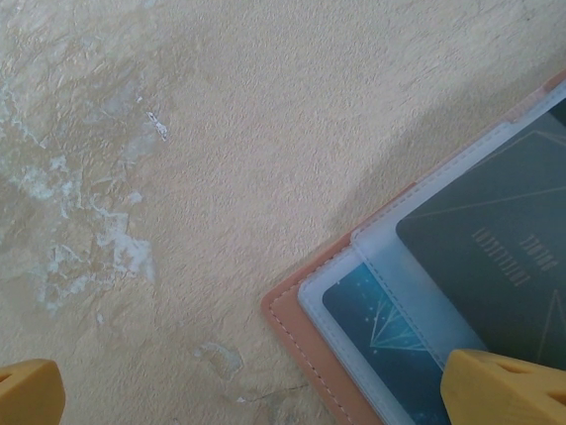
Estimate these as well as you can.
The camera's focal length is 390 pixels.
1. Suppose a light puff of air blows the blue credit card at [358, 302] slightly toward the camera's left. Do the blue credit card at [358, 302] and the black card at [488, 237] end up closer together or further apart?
further apart
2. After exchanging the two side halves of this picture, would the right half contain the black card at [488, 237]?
no
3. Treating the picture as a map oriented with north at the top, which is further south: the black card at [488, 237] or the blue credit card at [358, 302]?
the blue credit card
